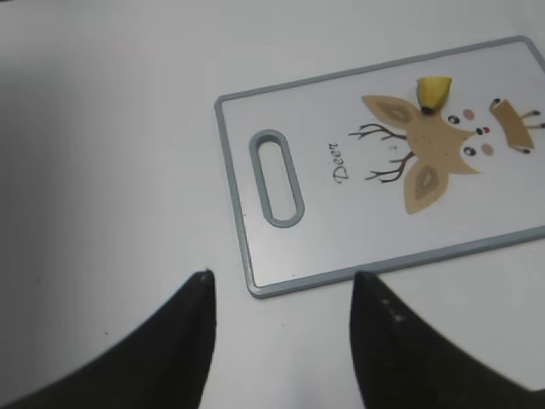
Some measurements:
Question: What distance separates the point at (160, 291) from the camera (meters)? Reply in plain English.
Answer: Approximately 0.367m.

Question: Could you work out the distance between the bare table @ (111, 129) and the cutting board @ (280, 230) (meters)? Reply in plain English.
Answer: The distance is about 0.218m.

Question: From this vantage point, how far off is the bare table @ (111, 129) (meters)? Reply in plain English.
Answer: 0.451m or so.

